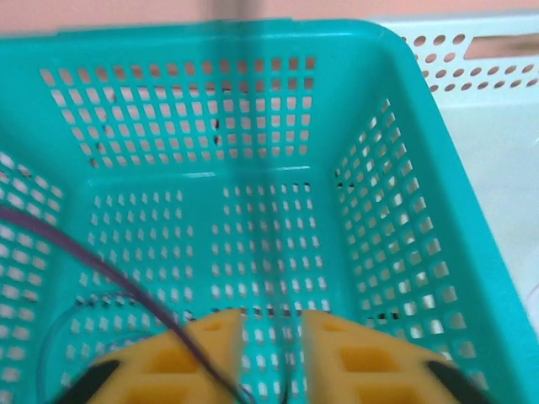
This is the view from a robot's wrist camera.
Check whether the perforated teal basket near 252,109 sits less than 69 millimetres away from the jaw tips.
no
